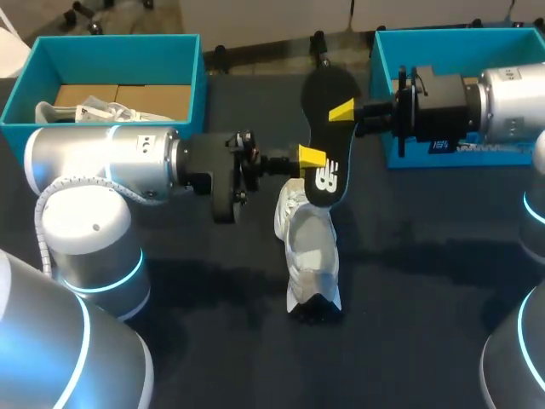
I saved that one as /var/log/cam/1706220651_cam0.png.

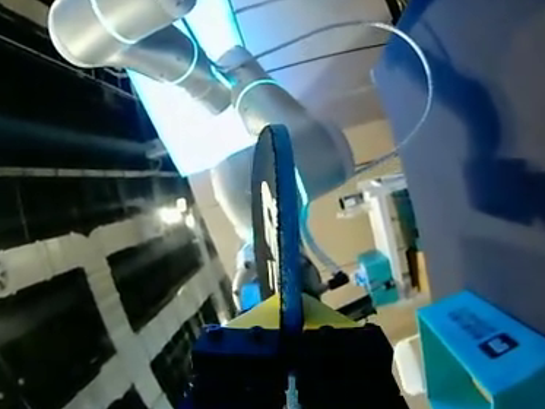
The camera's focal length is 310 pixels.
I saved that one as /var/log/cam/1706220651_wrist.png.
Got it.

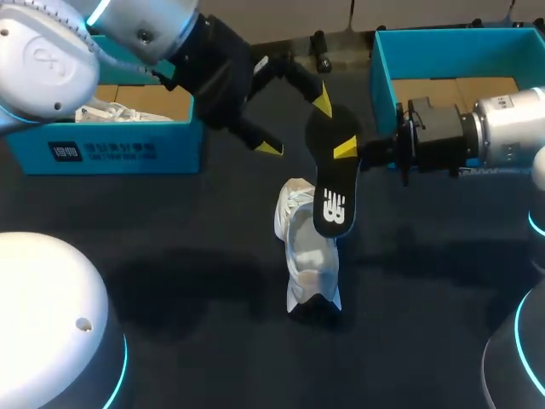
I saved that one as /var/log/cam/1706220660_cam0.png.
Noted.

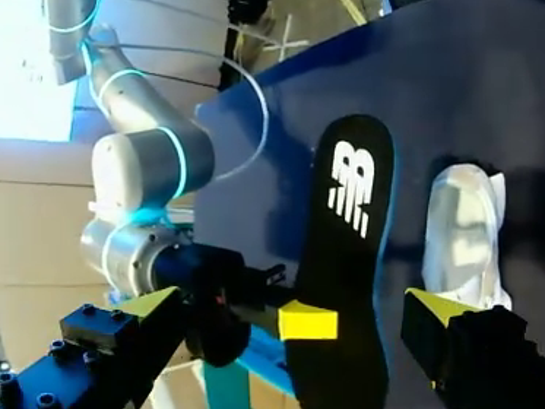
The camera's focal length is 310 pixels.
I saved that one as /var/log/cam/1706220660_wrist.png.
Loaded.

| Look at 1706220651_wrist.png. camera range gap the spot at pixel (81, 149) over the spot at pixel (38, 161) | 94 cm. |
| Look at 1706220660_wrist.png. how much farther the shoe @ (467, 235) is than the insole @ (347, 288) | 14 cm. |
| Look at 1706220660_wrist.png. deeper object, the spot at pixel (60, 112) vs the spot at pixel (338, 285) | The spot at pixel (60, 112). |
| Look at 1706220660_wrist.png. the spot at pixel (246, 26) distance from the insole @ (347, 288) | 248 cm. |
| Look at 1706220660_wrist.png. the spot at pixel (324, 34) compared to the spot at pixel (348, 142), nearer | The spot at pixel (348, 142). |
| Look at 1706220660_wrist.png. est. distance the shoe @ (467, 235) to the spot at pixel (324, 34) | 158 cm. |
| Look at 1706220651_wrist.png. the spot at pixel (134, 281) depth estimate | 553 cm. |
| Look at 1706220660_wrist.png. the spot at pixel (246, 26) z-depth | 218 cm. |
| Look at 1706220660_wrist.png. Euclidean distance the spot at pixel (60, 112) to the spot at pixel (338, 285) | 172 cm. |
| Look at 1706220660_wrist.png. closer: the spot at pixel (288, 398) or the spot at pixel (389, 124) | The spot at pixel (389, 124). |
